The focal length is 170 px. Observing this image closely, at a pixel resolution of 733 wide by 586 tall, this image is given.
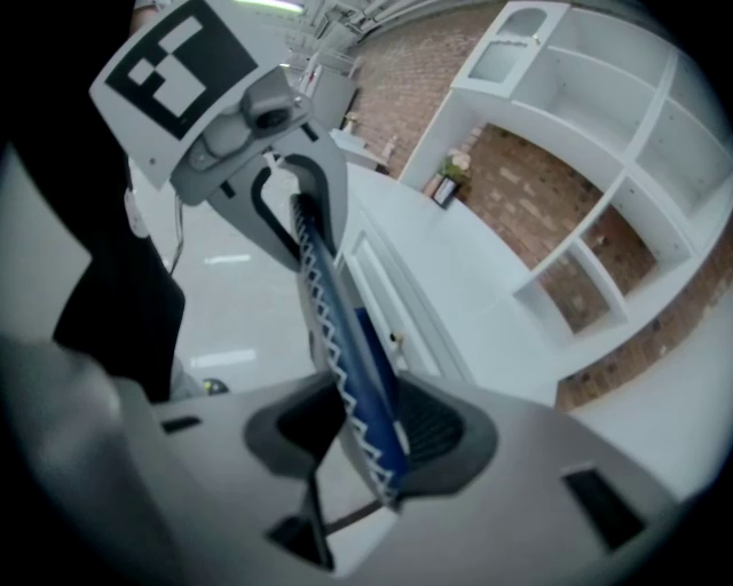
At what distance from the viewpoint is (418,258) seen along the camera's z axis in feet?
1.127

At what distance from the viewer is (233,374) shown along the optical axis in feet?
1.960

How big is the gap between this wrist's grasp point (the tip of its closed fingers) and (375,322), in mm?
278

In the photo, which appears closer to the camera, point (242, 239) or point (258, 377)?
point (258, 377)

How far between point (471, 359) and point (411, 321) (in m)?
0.119

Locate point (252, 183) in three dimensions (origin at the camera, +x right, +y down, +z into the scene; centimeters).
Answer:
(-8.1, -7.0, 9.1)

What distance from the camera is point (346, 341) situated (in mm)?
106

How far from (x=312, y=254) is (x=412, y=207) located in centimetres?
56.1

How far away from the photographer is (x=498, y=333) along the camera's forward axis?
0.295m

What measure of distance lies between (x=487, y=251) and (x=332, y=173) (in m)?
0.763

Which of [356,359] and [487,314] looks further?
[487,314]

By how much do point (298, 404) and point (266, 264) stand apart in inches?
47.09

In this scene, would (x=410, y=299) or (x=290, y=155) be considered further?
(x=410, y=299)

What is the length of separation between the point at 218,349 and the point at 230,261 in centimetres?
57.9

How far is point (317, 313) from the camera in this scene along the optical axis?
0.115 meters

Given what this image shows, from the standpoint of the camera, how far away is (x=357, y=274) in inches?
17.34

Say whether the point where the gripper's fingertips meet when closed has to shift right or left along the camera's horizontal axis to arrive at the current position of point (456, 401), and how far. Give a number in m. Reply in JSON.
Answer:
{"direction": "right", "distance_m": 0.041}

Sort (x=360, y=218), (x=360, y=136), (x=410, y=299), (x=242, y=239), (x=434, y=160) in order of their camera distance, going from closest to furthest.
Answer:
(x=410, y=299)
(x=360, y=218)
(x=434, y=160)
(x=242, y=239)
(x=360, y=136)

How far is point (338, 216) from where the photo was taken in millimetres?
140

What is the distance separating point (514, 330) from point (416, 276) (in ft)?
0.968

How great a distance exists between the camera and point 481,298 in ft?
1.156

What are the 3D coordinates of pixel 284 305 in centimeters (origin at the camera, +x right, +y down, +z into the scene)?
(-51.1, 10.4, 92.6)

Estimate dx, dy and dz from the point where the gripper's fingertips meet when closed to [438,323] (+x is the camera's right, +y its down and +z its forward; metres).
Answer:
(0.108, 0.003, 0.146)

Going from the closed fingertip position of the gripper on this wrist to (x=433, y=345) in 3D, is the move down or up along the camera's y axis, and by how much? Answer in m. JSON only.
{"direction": "down", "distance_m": 0.040}

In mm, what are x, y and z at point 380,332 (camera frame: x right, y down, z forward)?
(18, 100, 367)

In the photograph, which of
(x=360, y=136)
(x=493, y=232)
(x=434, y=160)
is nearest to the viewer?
(x=493, y=232)

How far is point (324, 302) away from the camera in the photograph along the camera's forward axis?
11.6 centimetres
